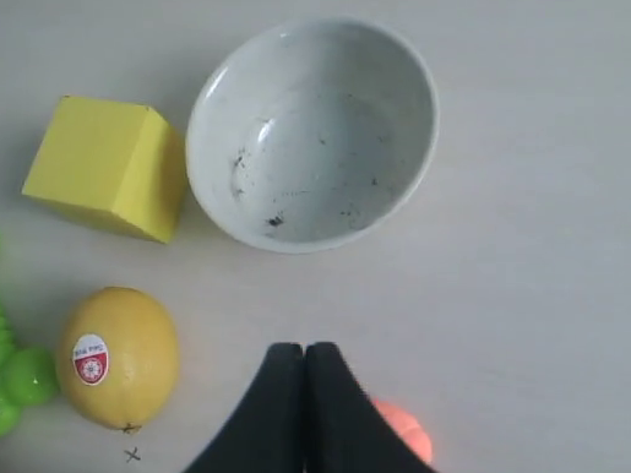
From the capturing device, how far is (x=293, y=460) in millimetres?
80

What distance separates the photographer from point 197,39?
0.394m

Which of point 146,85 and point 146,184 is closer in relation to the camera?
point 146,184

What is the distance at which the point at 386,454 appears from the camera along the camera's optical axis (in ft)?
0.259

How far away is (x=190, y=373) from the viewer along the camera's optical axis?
0.328 meters

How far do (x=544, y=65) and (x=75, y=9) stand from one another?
32.3cm

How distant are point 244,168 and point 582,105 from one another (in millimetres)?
180

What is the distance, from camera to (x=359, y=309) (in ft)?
1.029

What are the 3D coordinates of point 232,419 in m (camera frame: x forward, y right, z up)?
(0.088, -0.012, -0.026)

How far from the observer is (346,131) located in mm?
334

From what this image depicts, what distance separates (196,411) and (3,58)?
0.300m

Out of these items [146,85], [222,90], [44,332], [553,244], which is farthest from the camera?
[146,85]

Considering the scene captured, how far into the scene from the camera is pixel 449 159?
1.066 ft

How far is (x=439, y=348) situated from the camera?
298 mm

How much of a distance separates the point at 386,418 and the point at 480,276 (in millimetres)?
84

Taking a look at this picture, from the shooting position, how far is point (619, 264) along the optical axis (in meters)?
0.289

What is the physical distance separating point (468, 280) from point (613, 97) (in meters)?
0.119

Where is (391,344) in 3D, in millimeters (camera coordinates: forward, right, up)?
(304, 38, -54)

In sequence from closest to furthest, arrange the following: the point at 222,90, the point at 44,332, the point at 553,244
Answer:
the point at 553,244 < the point at 222,90 < the point at 44,332

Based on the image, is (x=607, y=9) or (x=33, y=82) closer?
(x=607, y=9)

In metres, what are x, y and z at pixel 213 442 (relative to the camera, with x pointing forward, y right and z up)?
(0.082, -0.014, -0.028)

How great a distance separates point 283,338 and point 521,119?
170 millimetres
